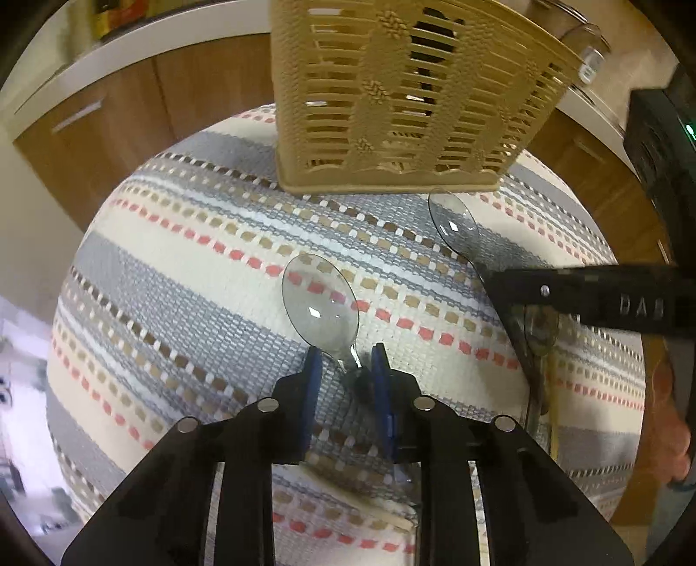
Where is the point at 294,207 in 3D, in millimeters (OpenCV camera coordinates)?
(-34, -51, 162)

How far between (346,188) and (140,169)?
0.606ft

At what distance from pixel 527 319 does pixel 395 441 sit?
0.448ft

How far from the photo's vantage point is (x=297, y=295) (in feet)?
0.463

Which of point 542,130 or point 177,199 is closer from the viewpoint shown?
point 177,199

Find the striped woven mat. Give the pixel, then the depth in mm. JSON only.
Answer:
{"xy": [183, 244], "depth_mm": 144}

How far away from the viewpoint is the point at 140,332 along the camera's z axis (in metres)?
0.120

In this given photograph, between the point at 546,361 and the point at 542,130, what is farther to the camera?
the point at 542,130

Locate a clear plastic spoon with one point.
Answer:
[321, 301]

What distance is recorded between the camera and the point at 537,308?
15.4 cm

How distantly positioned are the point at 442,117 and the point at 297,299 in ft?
0.426

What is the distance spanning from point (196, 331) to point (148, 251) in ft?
0.226

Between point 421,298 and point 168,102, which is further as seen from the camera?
point 168,102

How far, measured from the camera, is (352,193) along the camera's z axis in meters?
0.171

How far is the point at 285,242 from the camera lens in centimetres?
15.2

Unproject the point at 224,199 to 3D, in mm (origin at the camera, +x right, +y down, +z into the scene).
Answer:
(-83, -59, 160)

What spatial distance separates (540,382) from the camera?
0.136 m

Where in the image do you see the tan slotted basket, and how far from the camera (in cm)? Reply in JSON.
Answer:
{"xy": [392, 100], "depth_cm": 10.9}

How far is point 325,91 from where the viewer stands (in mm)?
101

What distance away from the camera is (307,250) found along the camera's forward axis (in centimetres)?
15.2
